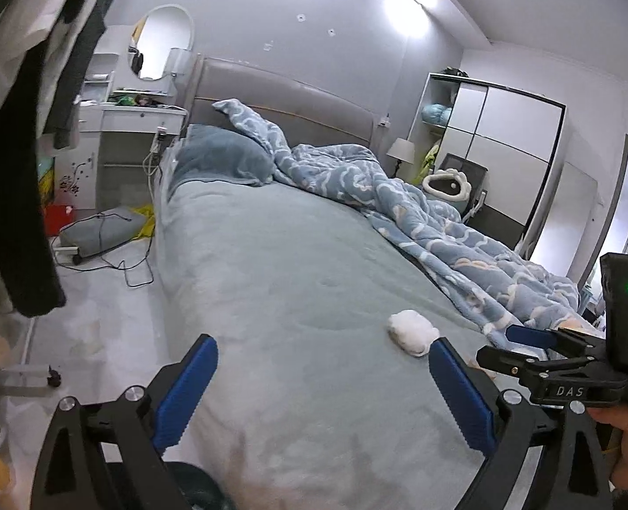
- the wad at <412, 332> observed depth (inches): 13
- the surface at <298, 55> camera range (inches): 63
- Distance (the wad at <412, 332>, the surface at <119, 320>) (inches): 35
- nearest to cam (the surface at <119, 320>|the surface at <433, 171>): surface at <119, 320>
- depth of the surface at <535, 195> (inches): 61
- true distance the surface at <244, 218> to the surface at <433, 171> (inches): 82
- farther from lens, the surface at <244, 218> or the surface at <488, 303>: surface at <244, 218>
